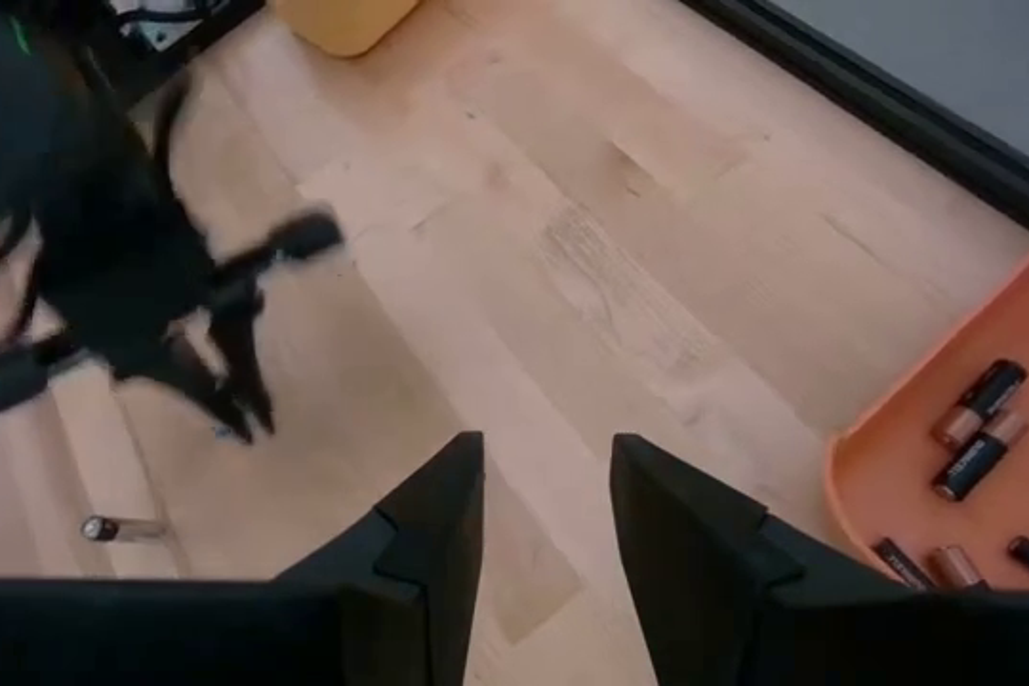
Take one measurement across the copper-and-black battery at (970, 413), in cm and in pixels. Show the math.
Actual span ≈ 5.2 cm
Endpoints: (943, 445), (1016, 362)
Span in the image = √((1016 - 943)² + (445 - 362)²) = 111 px
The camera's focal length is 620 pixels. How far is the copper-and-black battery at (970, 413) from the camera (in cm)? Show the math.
Distance = focal length · actual span / span in the image = 620 · 5.2 / 111 = 29.0 cm
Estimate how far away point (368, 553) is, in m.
0.063
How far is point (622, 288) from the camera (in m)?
0.368
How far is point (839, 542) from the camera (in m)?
0.292
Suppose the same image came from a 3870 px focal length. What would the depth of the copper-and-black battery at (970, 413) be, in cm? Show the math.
Distance = focal length · actual span / span in the image = 3870 · 5.2 / 111 = 181.3 cm
